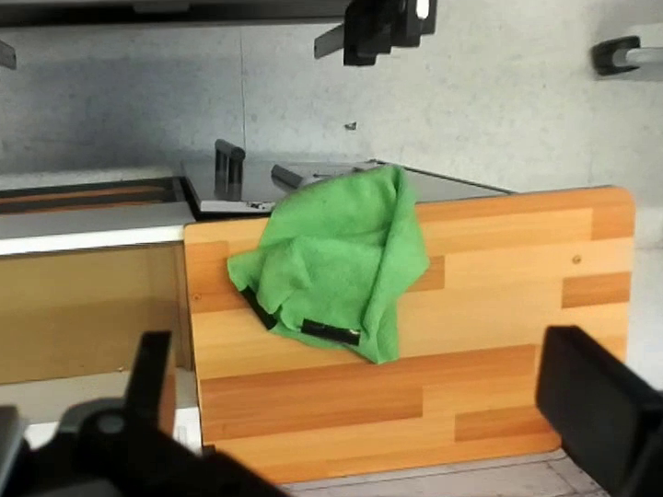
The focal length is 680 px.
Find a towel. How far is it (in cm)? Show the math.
Location: (338, 255)
Edge pixels: (302, 341), (358, 169)
Size in the image = √((358 − 302)² + (341 − 169)²) = 181 px
Physical size ≈ 15.3 cm
Distance from the camera = focal length × physical size ÷ size in the image = 680 × 15.3 ÷ 181 = 57.5 cm
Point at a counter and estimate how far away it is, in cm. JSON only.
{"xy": [513, 280], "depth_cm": 59.3}
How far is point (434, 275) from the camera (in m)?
0.585
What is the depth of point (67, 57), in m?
1.054
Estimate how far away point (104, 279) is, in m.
0.653
